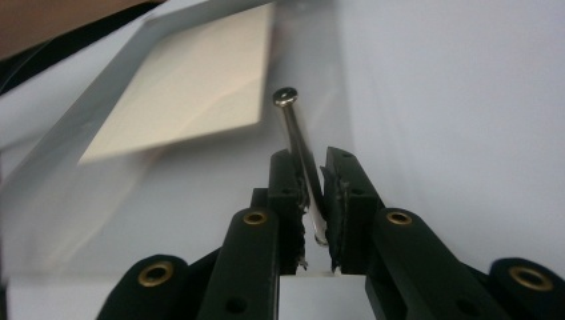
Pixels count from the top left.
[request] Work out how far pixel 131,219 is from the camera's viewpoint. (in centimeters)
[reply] Maybe 21.4 cm.
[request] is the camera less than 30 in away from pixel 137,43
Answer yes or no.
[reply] yes
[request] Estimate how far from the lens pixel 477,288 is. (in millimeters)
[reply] I'd say 50 mm.
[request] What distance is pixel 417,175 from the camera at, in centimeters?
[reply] I'd estimate 16.4 cm.
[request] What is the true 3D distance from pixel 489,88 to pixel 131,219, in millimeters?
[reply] Just about 265 mm.
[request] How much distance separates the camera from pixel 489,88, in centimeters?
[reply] It's about 18.8 cm away.
